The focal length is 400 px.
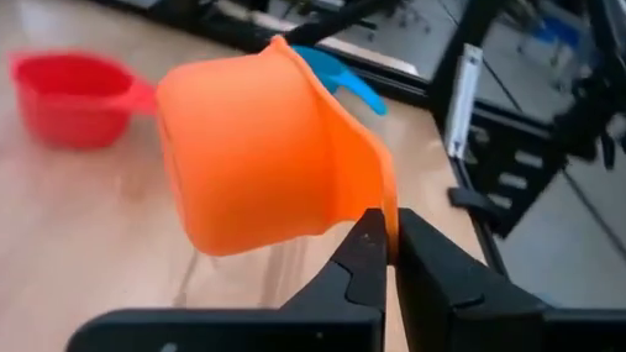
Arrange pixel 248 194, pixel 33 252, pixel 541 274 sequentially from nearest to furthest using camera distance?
pixel 248 194
pixel 33 252
pixel 541 274

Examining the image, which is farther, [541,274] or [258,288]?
[541,274]

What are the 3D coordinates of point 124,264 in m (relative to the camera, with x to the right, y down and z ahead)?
(-0.110, 0.052, 0.246)

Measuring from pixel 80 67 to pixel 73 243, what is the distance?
0.149 meters

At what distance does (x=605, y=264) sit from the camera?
71.24 inches

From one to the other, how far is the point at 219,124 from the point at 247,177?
20mm

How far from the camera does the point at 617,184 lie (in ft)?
8.516

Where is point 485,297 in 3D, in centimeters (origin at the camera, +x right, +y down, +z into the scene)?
(2.6, 1.8, 5.9)

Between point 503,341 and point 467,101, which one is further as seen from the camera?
point 467,101

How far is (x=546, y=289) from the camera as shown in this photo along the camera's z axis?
154.7 centimetres

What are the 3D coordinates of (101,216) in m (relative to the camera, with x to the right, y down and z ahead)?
(-0.135, 0.026, 0.269)

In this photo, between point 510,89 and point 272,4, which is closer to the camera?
point 272,4

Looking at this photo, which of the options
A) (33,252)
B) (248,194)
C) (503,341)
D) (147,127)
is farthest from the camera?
(147,127)

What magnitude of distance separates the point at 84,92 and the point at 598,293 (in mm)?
1998

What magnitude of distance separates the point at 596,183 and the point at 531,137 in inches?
98.16

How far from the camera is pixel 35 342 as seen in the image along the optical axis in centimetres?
20.2

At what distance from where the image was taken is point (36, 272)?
0.749 ft

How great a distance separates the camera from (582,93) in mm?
547

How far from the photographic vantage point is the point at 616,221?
2.151 metres

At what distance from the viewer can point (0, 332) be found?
202 millimetres

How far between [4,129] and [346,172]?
293 millimetres

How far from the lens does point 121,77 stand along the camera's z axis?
323 millimetres

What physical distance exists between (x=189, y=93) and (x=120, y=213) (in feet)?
0.555
